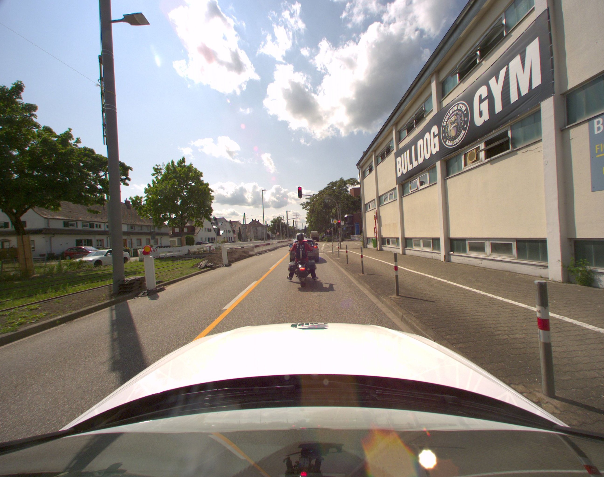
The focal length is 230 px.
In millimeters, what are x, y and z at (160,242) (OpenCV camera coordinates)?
(-33060, 1224, 51147)

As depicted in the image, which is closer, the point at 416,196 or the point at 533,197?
the point at 533,197

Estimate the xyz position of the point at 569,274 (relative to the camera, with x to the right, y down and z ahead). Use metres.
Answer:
(5.91, 0.82, 5.08)

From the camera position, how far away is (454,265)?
28.0 ft

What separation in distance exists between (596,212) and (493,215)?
8.29 feet

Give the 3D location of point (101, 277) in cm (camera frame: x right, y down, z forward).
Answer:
(-1042, 202, 1149)

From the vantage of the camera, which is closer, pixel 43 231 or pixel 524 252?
pixel 524 252

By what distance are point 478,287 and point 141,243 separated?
179ft

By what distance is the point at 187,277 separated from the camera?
9.93 meters

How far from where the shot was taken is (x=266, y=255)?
20448 millimetres

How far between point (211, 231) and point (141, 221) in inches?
914

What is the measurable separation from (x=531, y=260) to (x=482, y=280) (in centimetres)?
154

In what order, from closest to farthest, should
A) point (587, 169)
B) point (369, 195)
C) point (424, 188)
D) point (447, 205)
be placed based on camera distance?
point (587, 169) < point (447, 205) < point (424, 188) < point (369, 195)

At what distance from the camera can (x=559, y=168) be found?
5.18 metres

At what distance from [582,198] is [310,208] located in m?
68.4

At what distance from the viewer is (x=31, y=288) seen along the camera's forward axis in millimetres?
9114

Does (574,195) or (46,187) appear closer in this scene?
(574,195)

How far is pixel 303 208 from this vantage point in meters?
75.9

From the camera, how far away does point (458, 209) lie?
28.6ft

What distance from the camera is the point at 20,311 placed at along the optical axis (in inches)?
224

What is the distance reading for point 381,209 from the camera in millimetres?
17545

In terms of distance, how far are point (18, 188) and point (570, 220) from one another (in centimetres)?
2082

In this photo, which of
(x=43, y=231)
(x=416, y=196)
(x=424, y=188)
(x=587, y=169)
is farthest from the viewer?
(x=43, y=231)
